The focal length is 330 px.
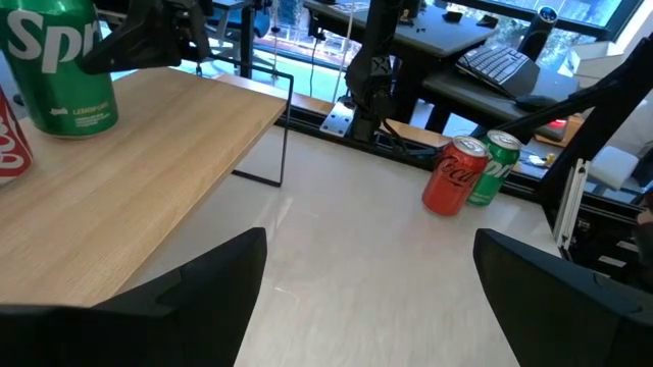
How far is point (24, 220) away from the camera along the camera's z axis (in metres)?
0.217

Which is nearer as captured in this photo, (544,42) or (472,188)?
(472,188)

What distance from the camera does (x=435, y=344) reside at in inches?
14.09

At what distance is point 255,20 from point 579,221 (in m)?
2.181

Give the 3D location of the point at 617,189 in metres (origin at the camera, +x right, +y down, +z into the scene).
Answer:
(0.842, 0.006, 0.953)

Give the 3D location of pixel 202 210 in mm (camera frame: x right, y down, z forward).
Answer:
(-172, 32, 448)

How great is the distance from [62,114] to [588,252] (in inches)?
32.19

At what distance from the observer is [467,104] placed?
0.800 metres

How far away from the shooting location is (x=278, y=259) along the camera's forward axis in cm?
40.8

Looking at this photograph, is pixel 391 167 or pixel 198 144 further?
pixel 391 167

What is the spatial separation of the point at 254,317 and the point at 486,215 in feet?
1.334

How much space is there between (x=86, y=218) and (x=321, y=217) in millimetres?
298

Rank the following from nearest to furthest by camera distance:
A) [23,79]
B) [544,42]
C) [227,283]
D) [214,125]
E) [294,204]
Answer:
[227,283] → [23,79] → [214,125] → [294,204] → [544,42]

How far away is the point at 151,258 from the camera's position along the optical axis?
0.716 ft

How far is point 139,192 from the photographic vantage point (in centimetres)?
25.5

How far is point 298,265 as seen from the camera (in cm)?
40.7

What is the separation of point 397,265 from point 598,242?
447mm

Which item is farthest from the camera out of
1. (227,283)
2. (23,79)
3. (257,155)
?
(257,155)

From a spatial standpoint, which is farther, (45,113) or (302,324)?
(302,324)

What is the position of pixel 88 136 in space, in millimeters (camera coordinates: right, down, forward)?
(-213, -45, 289)

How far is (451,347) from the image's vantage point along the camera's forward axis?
35.8cm

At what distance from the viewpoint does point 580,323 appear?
64 mm

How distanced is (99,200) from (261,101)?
0.221 meters
